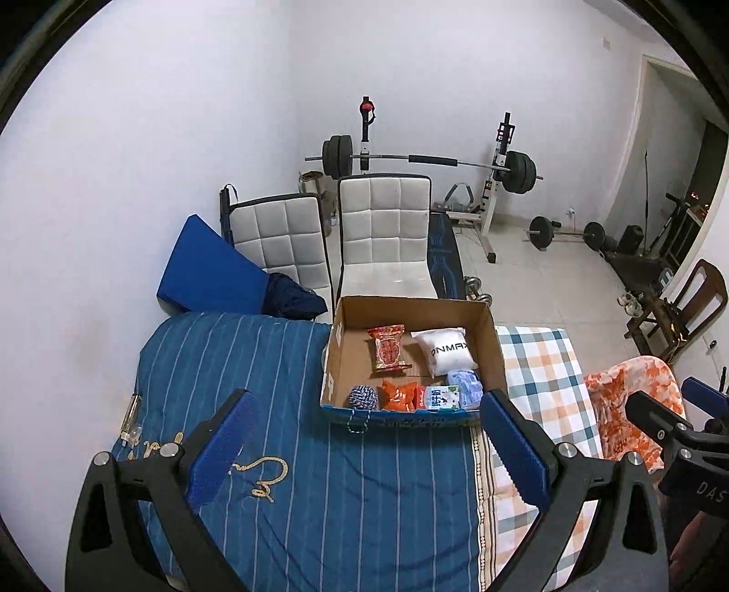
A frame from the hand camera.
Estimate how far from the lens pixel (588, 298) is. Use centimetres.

Approx. 182.9 centimetres

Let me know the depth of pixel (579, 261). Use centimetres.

Approx. 213.3 centimetres

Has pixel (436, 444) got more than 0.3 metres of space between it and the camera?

Yes

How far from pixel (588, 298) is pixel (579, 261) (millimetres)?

Approx. 528 millimetres

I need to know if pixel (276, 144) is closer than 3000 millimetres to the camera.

Yes

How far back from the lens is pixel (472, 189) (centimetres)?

Approx. 207.7 centimetres

